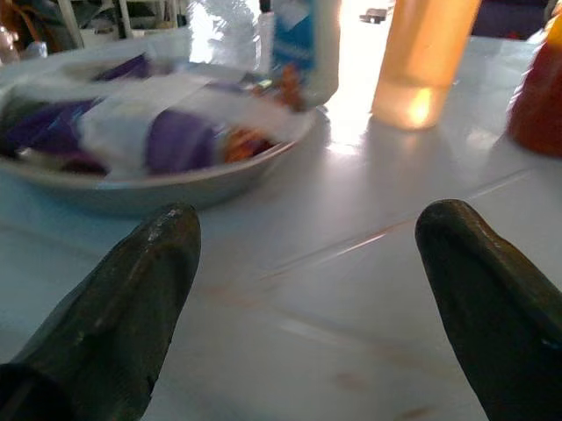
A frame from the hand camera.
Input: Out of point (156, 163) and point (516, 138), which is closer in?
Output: point (156, 163)
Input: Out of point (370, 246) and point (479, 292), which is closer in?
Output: point (479, 292)
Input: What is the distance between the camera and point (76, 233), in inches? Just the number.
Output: 6
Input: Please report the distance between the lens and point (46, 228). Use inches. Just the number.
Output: 7
